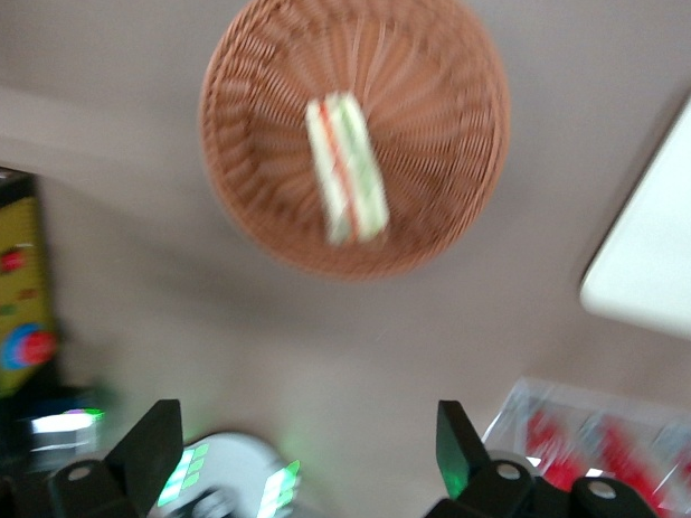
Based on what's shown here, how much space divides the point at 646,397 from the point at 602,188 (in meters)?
0.332

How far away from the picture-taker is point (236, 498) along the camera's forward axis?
595mm

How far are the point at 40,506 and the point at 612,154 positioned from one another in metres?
0.531

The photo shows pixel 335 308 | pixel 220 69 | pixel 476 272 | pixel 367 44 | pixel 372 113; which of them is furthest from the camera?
pixel 335 308

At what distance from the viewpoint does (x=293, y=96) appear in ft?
1.445

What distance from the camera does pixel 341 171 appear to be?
381 millimetres

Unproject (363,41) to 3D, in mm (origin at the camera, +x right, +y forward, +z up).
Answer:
(18, 417, 207)

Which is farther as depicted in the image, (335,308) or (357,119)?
(335,308)

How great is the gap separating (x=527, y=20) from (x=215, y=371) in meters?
0.571

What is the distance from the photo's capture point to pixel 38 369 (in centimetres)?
57.1

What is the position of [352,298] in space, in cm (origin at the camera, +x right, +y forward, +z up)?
(0.9, 55.6, -5.1)

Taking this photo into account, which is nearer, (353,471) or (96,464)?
(96,464)

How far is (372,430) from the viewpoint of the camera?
659 millimetres

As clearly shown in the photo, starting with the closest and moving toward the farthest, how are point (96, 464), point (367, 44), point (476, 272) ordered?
point (96, 464) → point (367, 44) → point (476, 272)

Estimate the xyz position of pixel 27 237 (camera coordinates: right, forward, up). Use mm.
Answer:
(-372, 504, 25)

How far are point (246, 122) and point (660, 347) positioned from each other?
0.586 metres

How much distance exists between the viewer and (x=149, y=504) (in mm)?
123

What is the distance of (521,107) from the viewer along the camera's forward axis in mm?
443

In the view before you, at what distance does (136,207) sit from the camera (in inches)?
20.34

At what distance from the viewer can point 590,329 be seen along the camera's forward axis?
55.6 cm

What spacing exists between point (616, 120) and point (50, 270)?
69.0cm

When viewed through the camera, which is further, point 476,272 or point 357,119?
point 476,272

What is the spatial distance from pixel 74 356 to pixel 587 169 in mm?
716
